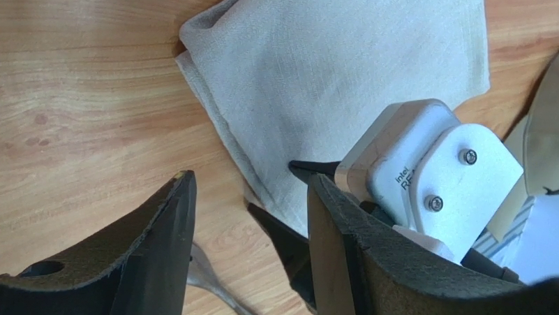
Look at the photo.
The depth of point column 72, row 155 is 20.9 cm.
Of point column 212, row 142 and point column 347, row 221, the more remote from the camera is point column 212, row 142.
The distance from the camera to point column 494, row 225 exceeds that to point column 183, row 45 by 38.2 cm.
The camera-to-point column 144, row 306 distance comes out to 8.0 cm.
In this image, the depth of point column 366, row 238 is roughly 9.5 cm.
